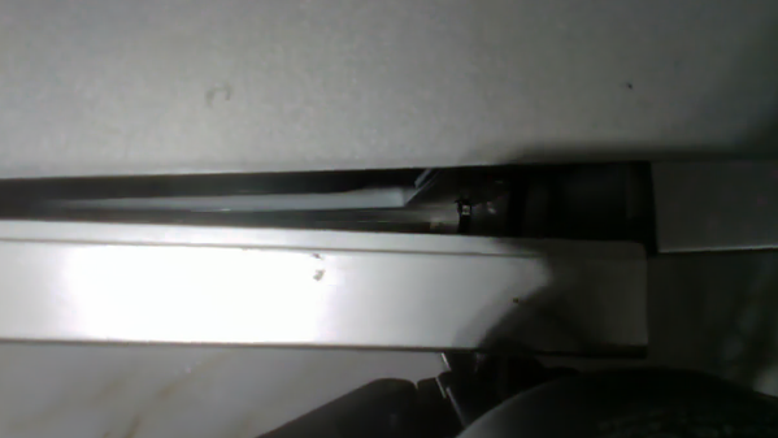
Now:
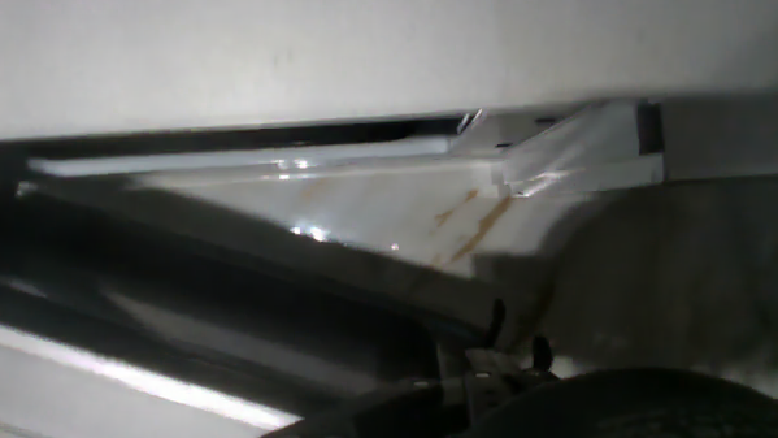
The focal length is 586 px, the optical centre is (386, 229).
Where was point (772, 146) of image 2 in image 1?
[769, 218]
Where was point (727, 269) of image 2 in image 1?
[685, 332]
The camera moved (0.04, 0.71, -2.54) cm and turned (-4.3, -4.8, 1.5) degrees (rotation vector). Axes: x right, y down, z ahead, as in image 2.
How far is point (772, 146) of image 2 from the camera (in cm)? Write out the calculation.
In image 1: (769, 218)
Lens distortion: small
With the camera's turn undone = (769, 218) rotated by (4.3, 4.8, -1.5) degrees = (844, 160)
Disparity in x = 844 - 772 = 72 px
Pixels from centre = 844 - 386 = 458 px
Depth = (focal length · move right - pixels from centre · move ahead) / disparity = (586 · 0.04 - 458 · (-2.54)) / 72 = (23.44 - (-1163.32)) / 72 = 1186.76 / 72 = 16.5 cm
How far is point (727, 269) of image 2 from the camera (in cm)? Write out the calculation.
In image 1: (685, 332)
Lens distortion: small
With the camera's turn undone = (685, 332) rotated by (4.3, 4.8, -1.5) degrees = (749, 282)
Disparity in x = 749 - 727 = 22 px
Pixels from centre = 749 - 386 = 363 px
Depth = (focal length · move right - pixels from centre · move ahead) / disparity = (586 · 0.04 - 363 · (-2.54)) / 22 = (23.44 - (-922.02)) / 22 = 945.46 / 22 = 43.0 cm
